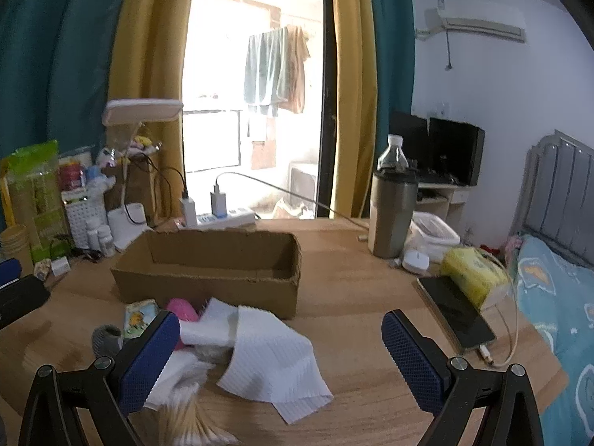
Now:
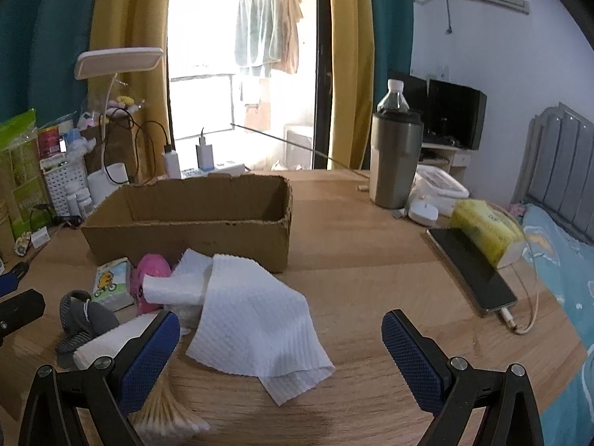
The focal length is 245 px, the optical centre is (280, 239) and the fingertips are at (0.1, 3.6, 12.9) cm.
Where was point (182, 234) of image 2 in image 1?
[208, 286]
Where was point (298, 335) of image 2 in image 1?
[305, 370]
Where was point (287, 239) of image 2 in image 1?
[296, 293]
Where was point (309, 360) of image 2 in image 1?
[313, 390]
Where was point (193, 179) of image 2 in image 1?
[212, 232]
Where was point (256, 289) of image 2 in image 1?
[272, 335]
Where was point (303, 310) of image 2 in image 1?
[309, 351]
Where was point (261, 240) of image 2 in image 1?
[275, 294]
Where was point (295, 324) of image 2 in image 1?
[302, 362]
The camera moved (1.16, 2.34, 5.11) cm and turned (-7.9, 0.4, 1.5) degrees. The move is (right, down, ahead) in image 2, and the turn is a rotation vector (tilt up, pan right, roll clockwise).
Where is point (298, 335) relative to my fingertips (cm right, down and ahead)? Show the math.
In image 1: (305, 370)
Lens distortion: too large to triangulate
Depth ~ 18.9 cm
Right of the camera ~ 1.5 cm
Down from the camera ~ 7.8 cm
From the fingertips = (right, down, depth) - fingertips = (1.5, 7.8, 18.9) - (0.1, 3.6, 12.9) = (1.4, 4.2, 6.0) cm
Is that point where the fingertips would close? no
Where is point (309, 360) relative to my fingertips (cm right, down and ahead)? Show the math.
In image 1: (313, 390)
Lens distortion: too large to triangulate
Depth ~ 16.9 cm
Right of the camera ~ 2.2 cm
Down from the camera ~ 9.2 cm
From the fingertips = (right, down, depth) - fingertips = (2.2, 9.2, 16.9) - (0.1, 3.6, 12.9) = (2.1, 5.6, 4.0) cm
Is that point where the fingertips would close? no
